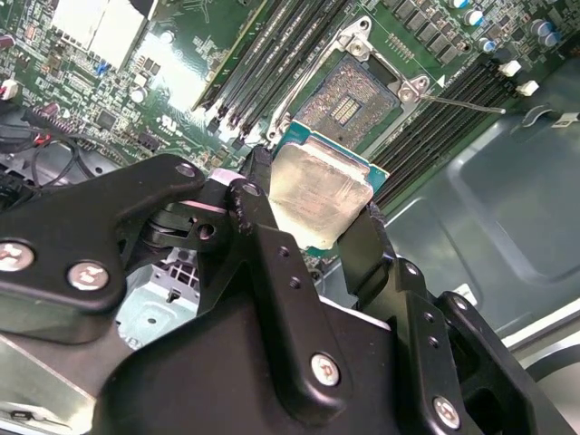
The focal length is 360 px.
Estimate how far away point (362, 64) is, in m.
0.234
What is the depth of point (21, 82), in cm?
24.5
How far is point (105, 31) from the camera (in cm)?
21.9
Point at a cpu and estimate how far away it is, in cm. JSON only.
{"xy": [317, 193], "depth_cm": 14.6}
